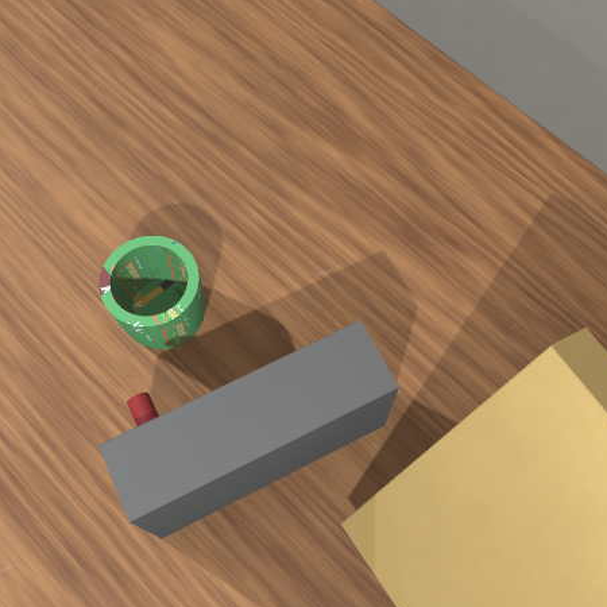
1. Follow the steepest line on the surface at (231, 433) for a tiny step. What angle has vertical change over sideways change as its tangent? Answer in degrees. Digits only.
0
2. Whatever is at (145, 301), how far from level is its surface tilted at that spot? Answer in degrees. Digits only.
0
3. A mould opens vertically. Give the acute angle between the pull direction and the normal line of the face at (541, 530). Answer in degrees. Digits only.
54
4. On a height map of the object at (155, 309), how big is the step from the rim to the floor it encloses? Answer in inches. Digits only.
1.3
